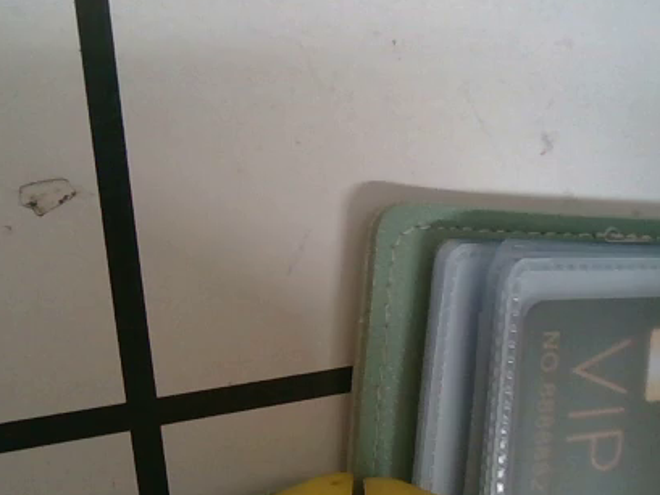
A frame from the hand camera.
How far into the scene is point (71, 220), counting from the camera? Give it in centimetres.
It's roughly 8.1 centimetres from the lens.
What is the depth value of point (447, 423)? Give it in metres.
Around 0.089 metres.
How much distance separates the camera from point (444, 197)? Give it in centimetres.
It's 9.5 centimetres away.
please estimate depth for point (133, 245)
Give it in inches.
Point (133, 245) sits about 3.3 inches away.
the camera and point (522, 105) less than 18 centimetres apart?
yes
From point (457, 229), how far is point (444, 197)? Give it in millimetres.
Somewhere around 5 millimetres.
